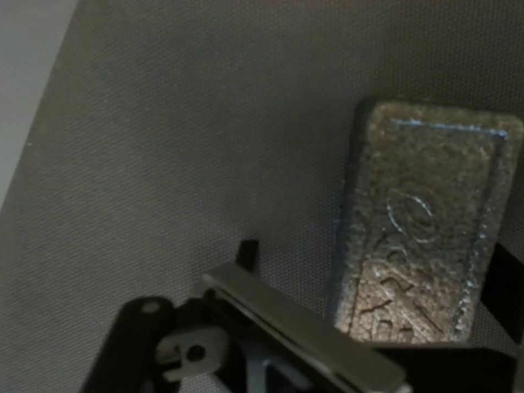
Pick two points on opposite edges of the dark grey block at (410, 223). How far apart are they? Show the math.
Actual size ≈ 5.1 cm
Opposite edges: (342, 213), (496, 236)
Size in the image = sqrt((496 - 342)^2 + (236 - 213)^2) = 156 px
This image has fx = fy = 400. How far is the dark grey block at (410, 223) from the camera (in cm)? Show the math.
Depth = focal length * actual size / size in the image = 400 * 5.1 / 156 = 13.1 cm
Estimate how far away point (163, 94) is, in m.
0.150
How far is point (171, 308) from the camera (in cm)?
10.4
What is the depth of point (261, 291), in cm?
10.6
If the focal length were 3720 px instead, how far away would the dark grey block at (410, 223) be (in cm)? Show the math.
Depth = focal length * actual size / size in the image = 3720 * 5.1 / 156 = 121.6 cm
